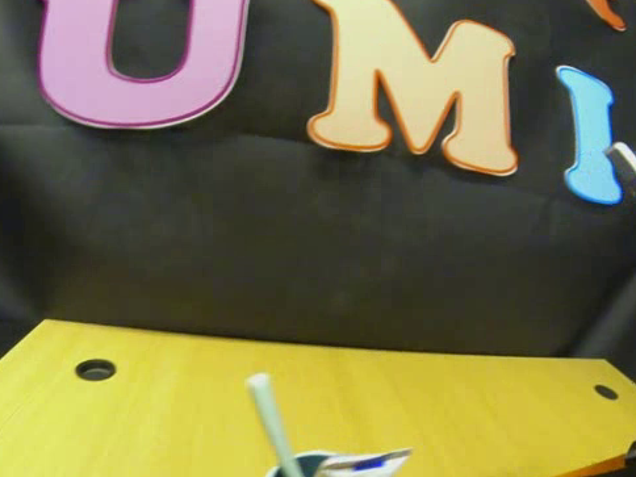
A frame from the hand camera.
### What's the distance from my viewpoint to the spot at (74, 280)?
~0.53 metres.

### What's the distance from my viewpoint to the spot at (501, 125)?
~0.62 metres.

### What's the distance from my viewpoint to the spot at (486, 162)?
~0.62 metres.

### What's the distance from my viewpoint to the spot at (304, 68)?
~0.53 metres.

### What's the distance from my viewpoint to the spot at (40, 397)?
~0.36 metres.

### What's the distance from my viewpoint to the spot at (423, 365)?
~0.64 metres.

